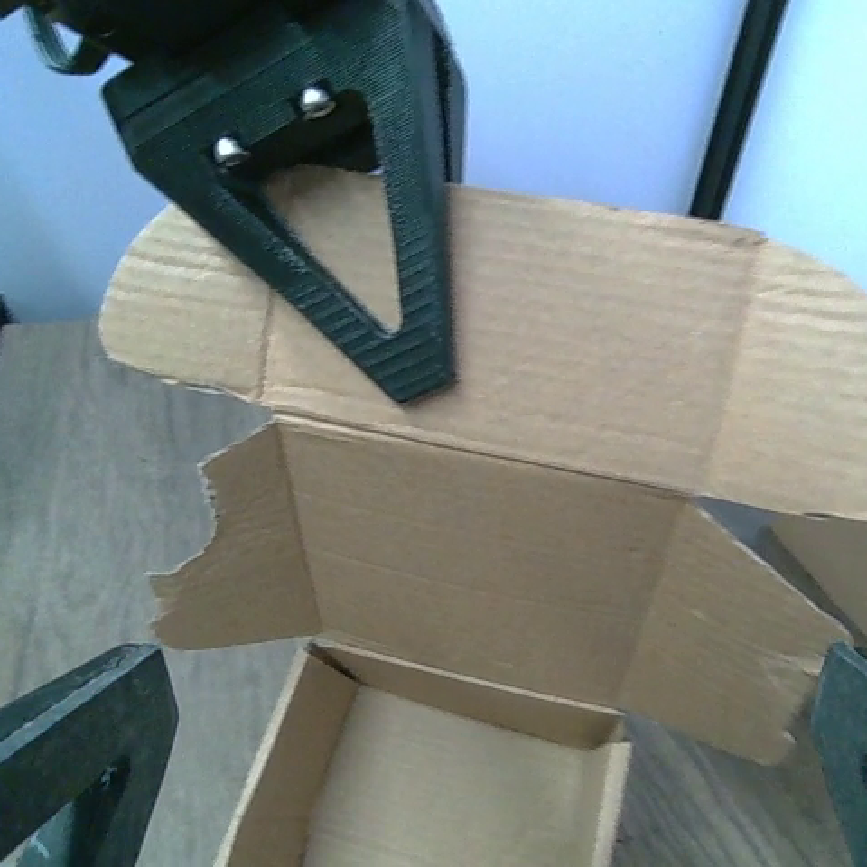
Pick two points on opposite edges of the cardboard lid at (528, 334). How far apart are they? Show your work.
Actual span ≈ 5.7 cm
Endpoints: (505, 458), (554, 200)
Span in the image = √((554 - 505)² + (458 - 200)²) = 263 px
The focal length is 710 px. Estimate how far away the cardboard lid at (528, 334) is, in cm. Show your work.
Distance from the camera = focal length · actual span / span in the image = 710 · 5.7 / 263 = 15.4 cm
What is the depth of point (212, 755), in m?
0.305
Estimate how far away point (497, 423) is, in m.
0.161
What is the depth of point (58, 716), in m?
0.075
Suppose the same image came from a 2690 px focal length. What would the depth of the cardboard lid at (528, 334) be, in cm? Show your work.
Distance from the camera = focal length · actual span / span in the image = 2690 · 5.7 / 263 = 58.3 cm
